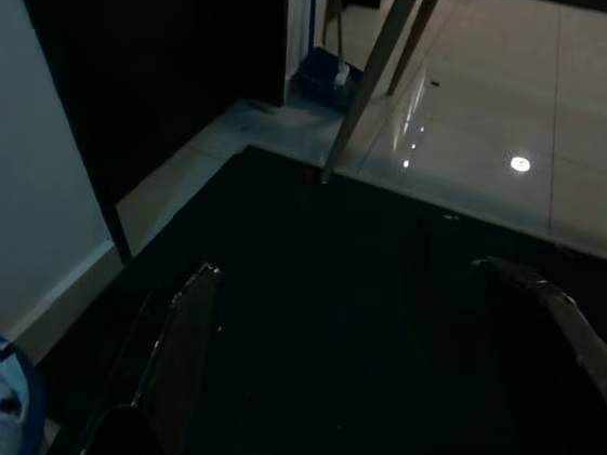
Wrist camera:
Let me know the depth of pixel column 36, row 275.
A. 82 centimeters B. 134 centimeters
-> A. 82 centimeters
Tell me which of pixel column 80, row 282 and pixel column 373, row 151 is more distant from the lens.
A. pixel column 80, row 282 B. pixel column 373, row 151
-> B. pixel column 373, row 151
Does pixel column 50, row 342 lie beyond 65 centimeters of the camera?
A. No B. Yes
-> B. Yes
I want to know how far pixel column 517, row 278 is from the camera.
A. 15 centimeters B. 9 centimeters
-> B. 9 centimeters
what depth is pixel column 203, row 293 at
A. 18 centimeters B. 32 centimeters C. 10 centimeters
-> C. 10 centimeters
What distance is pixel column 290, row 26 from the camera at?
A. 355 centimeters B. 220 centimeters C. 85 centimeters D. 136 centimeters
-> D. 136 centimeters
